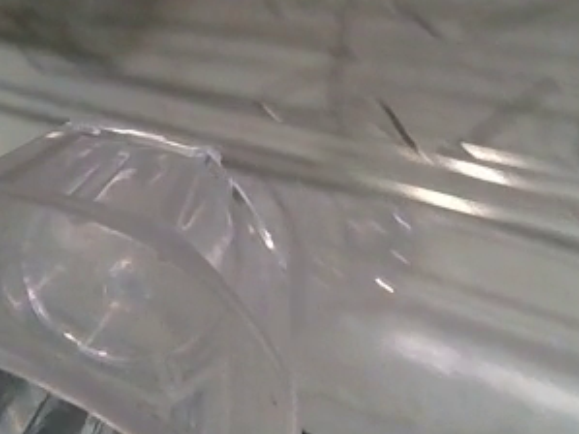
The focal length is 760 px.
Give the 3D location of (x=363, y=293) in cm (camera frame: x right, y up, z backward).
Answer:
(3.5, -3.6, -35.9)

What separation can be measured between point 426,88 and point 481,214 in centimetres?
5.9

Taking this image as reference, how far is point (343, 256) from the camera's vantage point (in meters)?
0.364

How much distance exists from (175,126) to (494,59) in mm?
191

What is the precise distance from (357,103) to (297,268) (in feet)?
0.289

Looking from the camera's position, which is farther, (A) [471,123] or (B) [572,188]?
(A) [471,123]

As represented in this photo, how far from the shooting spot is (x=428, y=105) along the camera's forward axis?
12.94 inches

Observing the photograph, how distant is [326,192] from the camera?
367 millimetres

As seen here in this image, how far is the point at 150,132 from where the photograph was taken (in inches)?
17.48

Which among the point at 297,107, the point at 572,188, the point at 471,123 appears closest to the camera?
the point at 572,188

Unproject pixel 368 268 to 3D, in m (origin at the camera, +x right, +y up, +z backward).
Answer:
(0.037, -0.024, -0.355)

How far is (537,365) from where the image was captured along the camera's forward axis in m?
0.308

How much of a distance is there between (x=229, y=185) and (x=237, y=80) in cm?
5.4

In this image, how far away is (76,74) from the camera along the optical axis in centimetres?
48.2

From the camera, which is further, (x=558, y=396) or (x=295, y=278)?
(x=295, y=278)

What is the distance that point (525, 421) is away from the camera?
313mm

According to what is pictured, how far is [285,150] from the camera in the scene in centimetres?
38.1
